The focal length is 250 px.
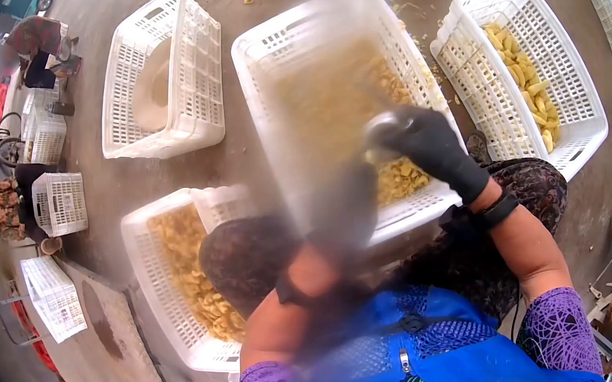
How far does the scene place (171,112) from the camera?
1.741 ft

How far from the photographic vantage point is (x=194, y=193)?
52.9cm

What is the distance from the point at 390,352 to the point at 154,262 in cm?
73.9

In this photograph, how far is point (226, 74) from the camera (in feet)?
2.56

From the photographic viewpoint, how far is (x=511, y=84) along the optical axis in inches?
13.98

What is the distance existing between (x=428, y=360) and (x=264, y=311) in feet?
0.73

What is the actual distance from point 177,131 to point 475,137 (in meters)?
0.81

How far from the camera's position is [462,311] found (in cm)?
28.7

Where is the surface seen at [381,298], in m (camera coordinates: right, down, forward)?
(0.102, 0.151, 0.315)

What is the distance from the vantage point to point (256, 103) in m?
0.48

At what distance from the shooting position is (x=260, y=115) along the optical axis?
0.48 metres

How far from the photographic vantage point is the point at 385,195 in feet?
1.12

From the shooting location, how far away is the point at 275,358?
0.922 ft

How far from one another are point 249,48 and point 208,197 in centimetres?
37.5

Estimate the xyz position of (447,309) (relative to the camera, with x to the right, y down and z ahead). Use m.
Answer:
(0.200, 0.177, 0.292)

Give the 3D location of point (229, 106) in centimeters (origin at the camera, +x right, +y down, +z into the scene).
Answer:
(-26.3, -28.1, 78.6)

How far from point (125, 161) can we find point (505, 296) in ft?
4.50

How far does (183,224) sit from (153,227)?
12.3 centimetres
